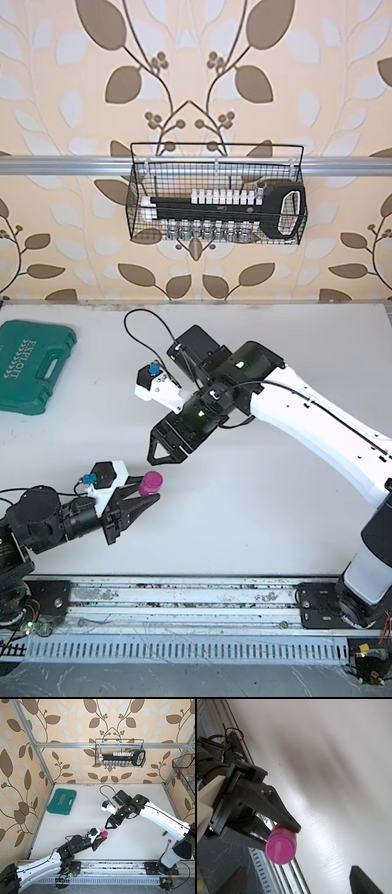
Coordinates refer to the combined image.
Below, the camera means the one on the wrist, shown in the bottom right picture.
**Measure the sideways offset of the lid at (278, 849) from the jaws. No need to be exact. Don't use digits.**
two centimetres to the left

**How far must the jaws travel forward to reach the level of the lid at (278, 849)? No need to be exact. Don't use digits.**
five centimetres

